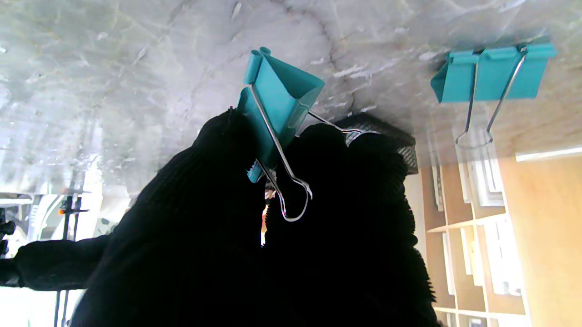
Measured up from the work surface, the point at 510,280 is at 17 cm.
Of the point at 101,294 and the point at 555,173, the point at 555,173 is lower.
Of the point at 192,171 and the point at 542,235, the point at 542,235 is higher.
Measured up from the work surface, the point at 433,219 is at 9 cm.
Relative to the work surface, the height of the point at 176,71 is 0 cm.
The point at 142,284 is 10 cm above the work surface.
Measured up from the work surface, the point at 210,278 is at 10 cm.
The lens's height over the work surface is 9 cm.
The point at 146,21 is 0 cm above the work surface.
